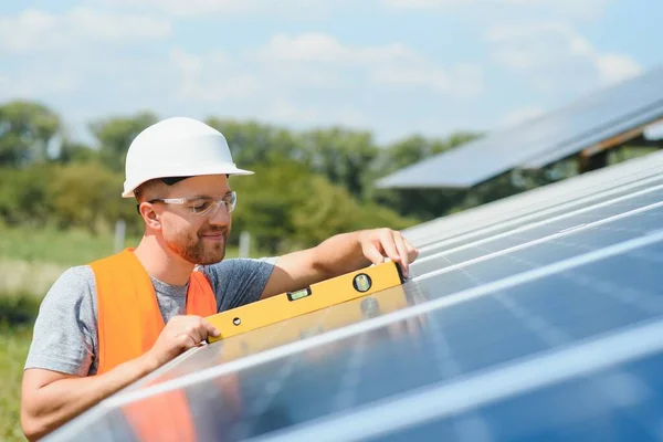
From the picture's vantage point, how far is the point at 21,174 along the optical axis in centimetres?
7669

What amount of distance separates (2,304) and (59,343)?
608 inches

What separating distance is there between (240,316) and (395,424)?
1628 mm

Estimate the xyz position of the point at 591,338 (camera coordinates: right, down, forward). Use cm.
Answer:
(35, 16, 124)

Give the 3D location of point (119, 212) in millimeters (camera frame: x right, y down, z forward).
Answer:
(-15936, -624, 69625)

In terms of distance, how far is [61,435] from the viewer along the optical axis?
1.81 meters

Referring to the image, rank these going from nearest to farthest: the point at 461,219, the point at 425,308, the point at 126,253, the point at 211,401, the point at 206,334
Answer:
the point at 211,401, the point at 425,308, the point at 206,334, the point at 126,253, the point at 461,219

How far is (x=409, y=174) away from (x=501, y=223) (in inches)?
399

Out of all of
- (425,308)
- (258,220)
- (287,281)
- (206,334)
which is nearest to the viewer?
(425,308)

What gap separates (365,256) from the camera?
3.63m

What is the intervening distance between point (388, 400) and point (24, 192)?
258ft

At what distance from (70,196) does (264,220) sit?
55.5 feet

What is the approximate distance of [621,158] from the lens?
906 inches

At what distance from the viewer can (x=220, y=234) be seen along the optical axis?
3154 mm

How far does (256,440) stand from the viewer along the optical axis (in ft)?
4.14

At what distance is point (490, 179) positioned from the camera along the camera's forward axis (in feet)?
35.4

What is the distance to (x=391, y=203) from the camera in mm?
74938

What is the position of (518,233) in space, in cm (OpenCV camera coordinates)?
(73, 5, 362)

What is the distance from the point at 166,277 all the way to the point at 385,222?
59993 millimetres

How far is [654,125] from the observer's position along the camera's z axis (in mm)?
11352

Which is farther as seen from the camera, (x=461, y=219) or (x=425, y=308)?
(x=461, y=219)

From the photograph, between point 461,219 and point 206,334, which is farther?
point 461,219

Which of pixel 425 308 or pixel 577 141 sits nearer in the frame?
pixel 425 308
